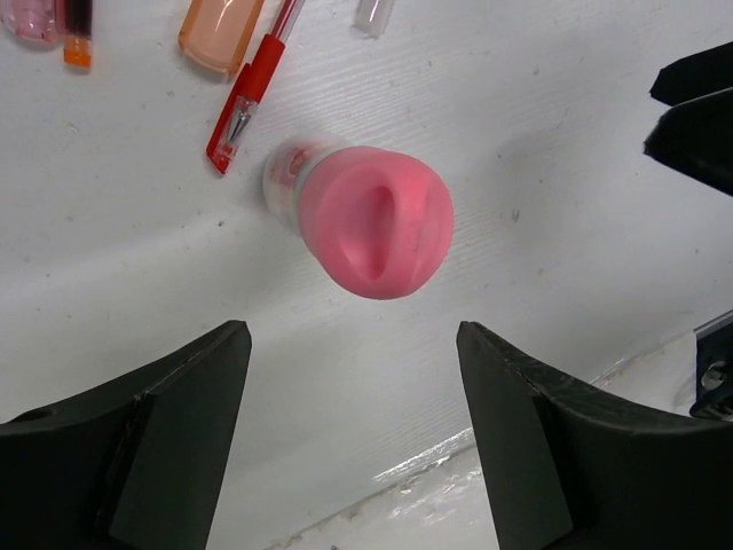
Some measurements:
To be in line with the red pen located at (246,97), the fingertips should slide 5 centimeters to the left.
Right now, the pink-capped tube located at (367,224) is 4 centimeters from the gripper tips.
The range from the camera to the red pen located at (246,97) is 20 centimeters.
